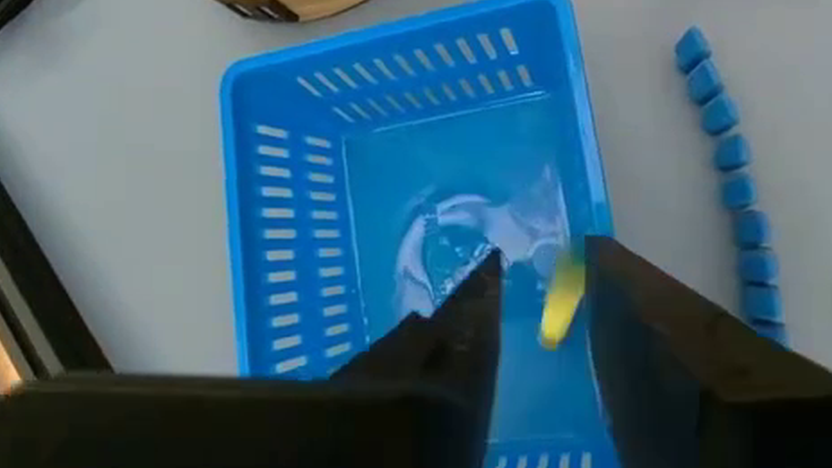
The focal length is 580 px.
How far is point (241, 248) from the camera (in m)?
0.174
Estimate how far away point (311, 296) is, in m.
0.199
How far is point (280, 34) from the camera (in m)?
0.248
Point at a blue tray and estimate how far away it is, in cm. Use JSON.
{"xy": [411, 156], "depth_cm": 22.5}
